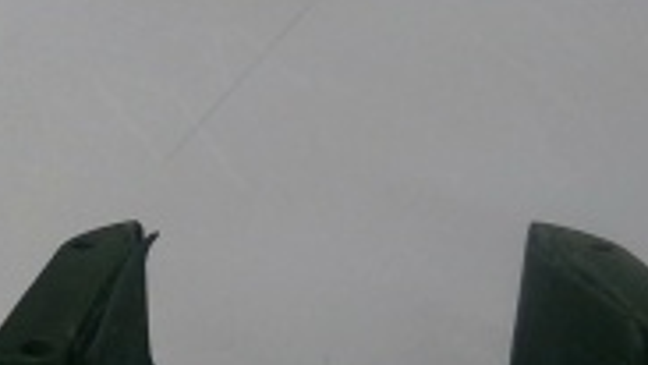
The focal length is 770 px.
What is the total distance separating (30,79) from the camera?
10.22 inches

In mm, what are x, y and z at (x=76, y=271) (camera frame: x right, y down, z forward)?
(-28, 10, 86)

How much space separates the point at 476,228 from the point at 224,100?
9.0cm

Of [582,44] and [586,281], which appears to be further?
[582,44]

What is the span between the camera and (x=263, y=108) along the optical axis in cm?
22.9

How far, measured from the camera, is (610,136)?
19.9 centimetres

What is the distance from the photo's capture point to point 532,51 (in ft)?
0.751

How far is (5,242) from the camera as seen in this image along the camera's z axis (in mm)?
205

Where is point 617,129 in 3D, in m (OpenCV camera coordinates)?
(0.073, -0.013, 0.201)

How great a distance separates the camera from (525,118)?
0.209 metres

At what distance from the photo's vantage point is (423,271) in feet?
0.581

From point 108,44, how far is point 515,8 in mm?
134

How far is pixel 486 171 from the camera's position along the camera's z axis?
19.7 cm

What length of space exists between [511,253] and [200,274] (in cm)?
7.4

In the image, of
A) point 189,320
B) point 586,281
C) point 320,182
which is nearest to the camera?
point 586,281

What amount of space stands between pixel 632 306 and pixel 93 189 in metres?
0.167

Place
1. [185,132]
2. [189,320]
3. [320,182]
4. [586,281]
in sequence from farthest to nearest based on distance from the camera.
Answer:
[185,132] → [320,182] → [189,320] → [586,281]

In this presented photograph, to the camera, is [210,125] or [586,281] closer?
[586,281]

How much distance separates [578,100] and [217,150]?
98 mm

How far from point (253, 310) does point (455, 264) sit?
47mm

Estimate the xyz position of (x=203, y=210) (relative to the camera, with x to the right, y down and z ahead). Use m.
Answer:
(-0.032, 0.008, 0.202)

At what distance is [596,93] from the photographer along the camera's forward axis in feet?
0.694
